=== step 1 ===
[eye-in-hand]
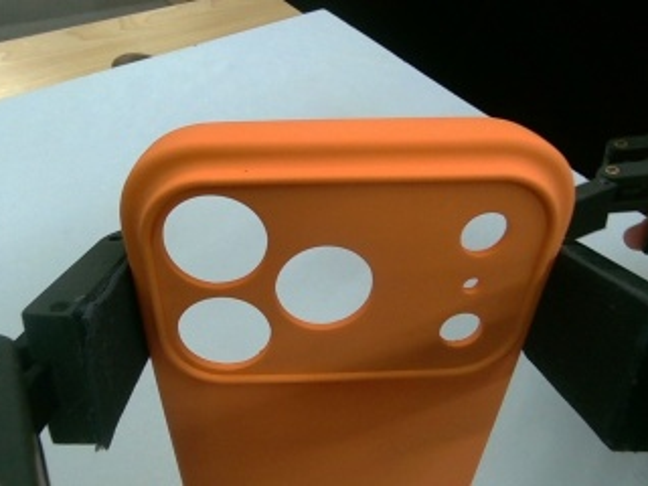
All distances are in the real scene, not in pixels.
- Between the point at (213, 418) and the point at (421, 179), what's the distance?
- My estimate is 2.3 in.
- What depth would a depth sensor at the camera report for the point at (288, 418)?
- Estimated at 3.3 in.
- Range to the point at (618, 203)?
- Estimated at 7.8 in.
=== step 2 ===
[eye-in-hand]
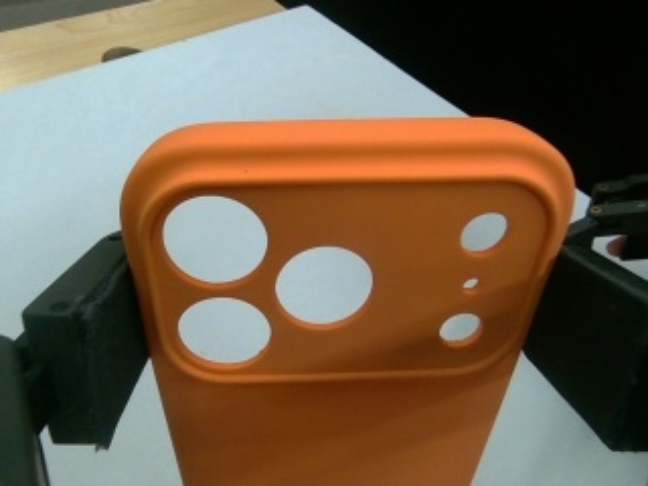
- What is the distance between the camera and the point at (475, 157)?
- I'd say 2.5 in.
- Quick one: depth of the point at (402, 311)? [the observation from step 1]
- The point at (402, 311) sits about 2.9 in away.
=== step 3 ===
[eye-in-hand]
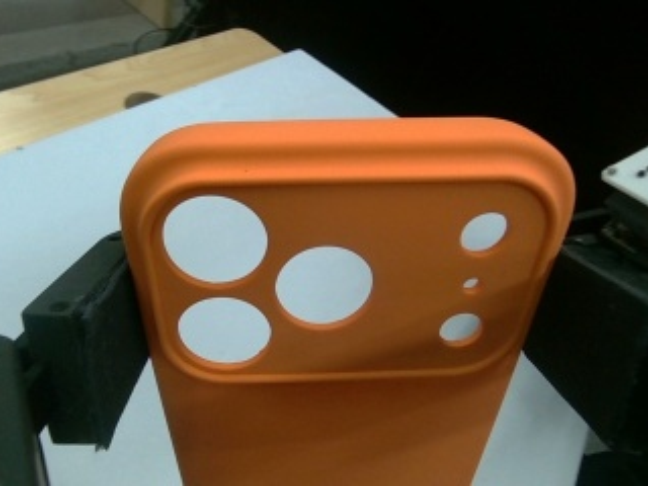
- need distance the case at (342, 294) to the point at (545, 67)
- It's about 35.3 in.
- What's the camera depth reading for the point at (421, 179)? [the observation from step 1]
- Its depth is about 2.4 in.
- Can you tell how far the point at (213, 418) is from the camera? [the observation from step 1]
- That's 3.3 in.
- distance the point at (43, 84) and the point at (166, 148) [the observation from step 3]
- Estimated: 19.4 in.
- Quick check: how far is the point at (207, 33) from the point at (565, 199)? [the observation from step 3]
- roughly 65.5 in
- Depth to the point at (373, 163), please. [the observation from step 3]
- The point at (373, 163) sits about 2.4 in away.
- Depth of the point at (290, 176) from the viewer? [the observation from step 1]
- It's 2.3 in away.
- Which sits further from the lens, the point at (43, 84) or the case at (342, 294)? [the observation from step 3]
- The more distant is the point at (43, 84).
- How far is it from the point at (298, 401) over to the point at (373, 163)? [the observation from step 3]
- I get 1.8 in.
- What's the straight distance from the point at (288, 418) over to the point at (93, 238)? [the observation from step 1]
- approx 8.5 in
